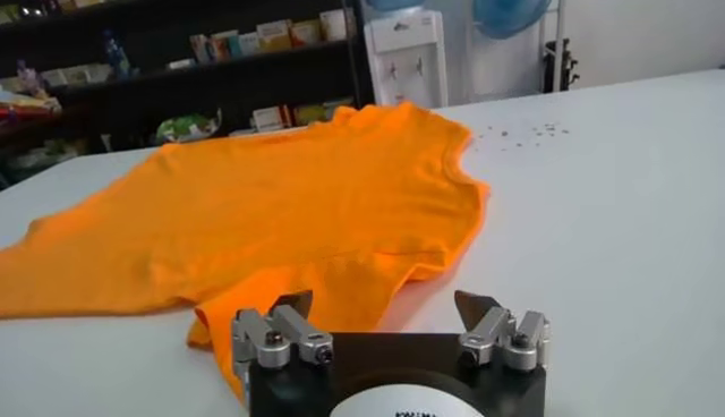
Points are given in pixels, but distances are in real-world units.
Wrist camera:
Q: The spot at [469, 222] to the spot at [687, 313], how far?
A: 0.153m.
Q: If you stretched a string from the spot at [25, 324] straight to the spot at [354, 23], how long would it be?
A: 1.602m.
Q: In this picture, how far from the camera is the spot at [103, 102]?
A: 2.099m.
Q: Tell me the distance from the viewpoint to the spot at [633, 83].
A: 0.552m.
Q: How far does the spot at [90, 68] lie from the point of view of this shot?
A: 1.920m.
Q: Check if the spot at [469, 222] is closer to camera than the spot at [354, 23].
A: Yes.
Q: Range to the spot at [25, 324]?
A: 0.316m.
Q: depth of the spot at [687, 313]
A: 0.210m.
